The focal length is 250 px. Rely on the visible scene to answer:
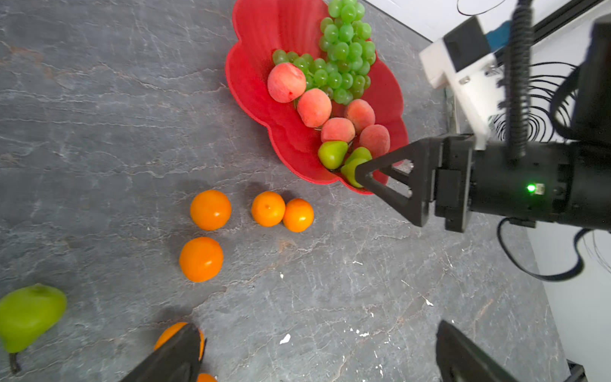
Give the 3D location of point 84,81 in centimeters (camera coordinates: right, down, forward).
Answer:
(-18.5, -8.7, 22.2)

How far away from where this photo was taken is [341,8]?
1.011ft

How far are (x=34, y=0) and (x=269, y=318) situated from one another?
1.062 ft

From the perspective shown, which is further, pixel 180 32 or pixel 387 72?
pixel 387 72

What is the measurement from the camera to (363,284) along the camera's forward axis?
304 mm

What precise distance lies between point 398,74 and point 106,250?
495 mm

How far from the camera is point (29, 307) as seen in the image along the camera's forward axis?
0.511 feet

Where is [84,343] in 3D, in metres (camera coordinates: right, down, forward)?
(-0.149, 0.097, 0.181)

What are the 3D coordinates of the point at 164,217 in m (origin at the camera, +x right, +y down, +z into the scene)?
(-0.120, 0.021, 0.224)

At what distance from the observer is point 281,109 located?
1.021 feet

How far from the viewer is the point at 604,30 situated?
0.413 feet

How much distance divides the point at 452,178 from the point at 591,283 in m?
0.640

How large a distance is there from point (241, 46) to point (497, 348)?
1.811 ft

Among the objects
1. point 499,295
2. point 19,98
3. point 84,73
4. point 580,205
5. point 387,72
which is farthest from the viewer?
point 499,295

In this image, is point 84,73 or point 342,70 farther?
point 342,70

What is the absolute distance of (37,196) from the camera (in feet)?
0.621

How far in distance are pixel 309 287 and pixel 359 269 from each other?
7.2 centimetres

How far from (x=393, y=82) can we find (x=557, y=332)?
2.016ft

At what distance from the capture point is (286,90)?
0.284 meters

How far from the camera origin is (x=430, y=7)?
1.805 feet

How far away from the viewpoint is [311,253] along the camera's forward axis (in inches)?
11.11

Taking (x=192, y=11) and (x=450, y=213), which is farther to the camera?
(x=192, y=11)

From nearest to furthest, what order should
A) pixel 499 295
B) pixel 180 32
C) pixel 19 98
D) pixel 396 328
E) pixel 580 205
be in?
pixel 580 205 → pixel 19 98 → pixel 180 32 → pixel 396 328 → pixel 499 295
